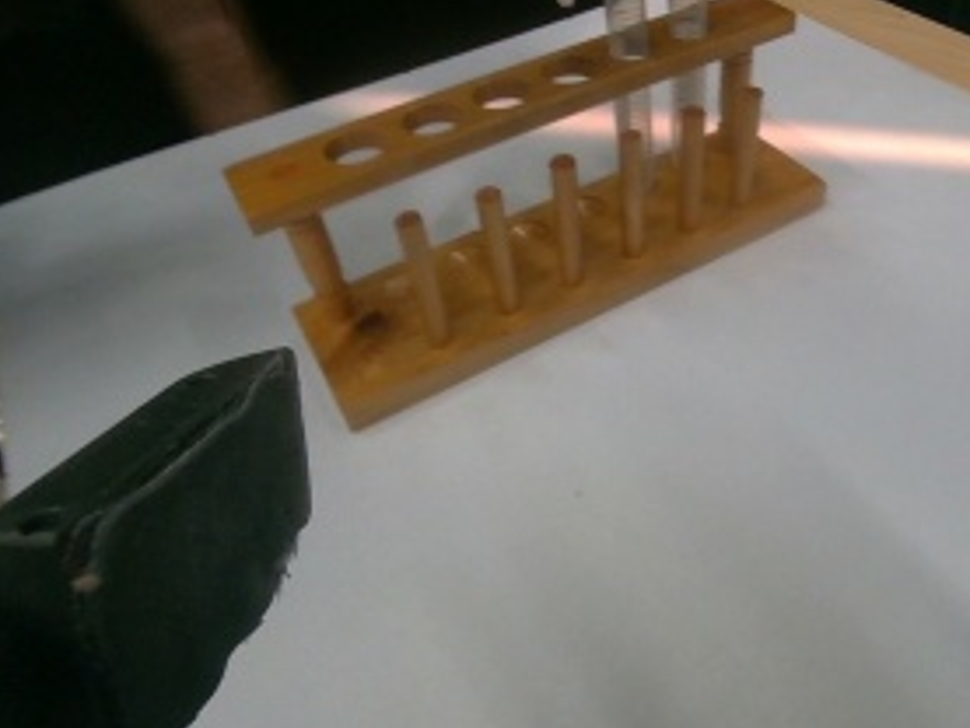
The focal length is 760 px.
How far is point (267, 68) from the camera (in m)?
1.125
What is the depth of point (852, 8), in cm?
56.5
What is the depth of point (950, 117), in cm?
41.8
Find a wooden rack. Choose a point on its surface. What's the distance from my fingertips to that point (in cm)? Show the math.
Where the fingertips would meet: at (657, 379), depth ≈ 11.2 cm
Wooden rack: at (414, 327), depth ≈ 30.7 cm
Forward = object depth - fingertip depth = 30.7 - 11.2 = 19.5 cm
Right of the fingertips ≈ -8.2 cm
Down from the fingertips ≈ -1.0 cm
Straight-line distance = √(forward² + right² + down²) = √(19.5² + (-8.2)² + (-1.0)²) = 21.2 cm
